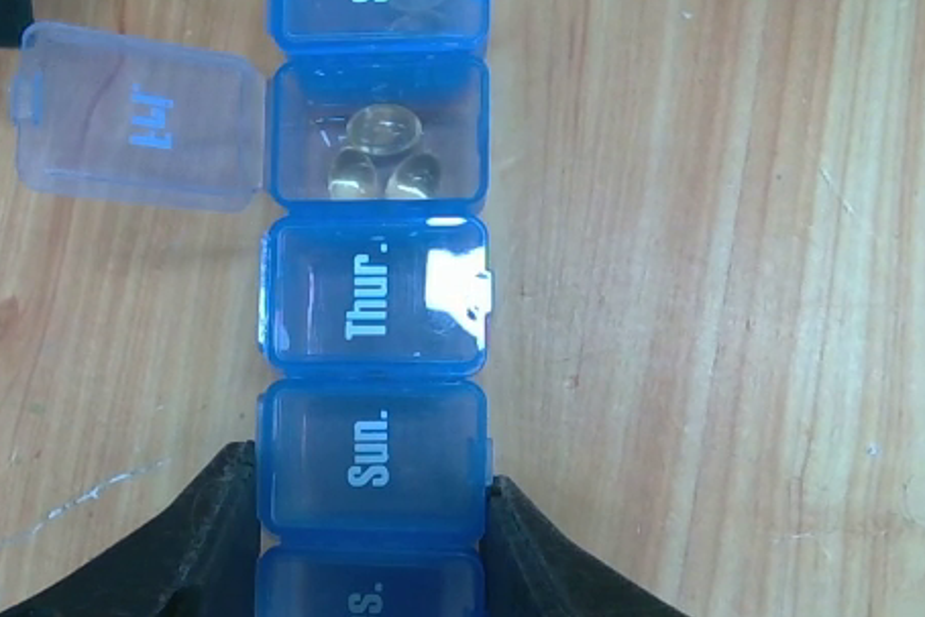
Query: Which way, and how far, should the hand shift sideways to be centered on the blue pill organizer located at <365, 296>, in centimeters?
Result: 0.4 cm to the left
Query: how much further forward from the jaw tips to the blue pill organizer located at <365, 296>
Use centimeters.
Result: 1.6 cm
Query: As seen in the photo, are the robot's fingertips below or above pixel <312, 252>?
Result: below
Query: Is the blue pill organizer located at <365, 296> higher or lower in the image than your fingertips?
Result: higher
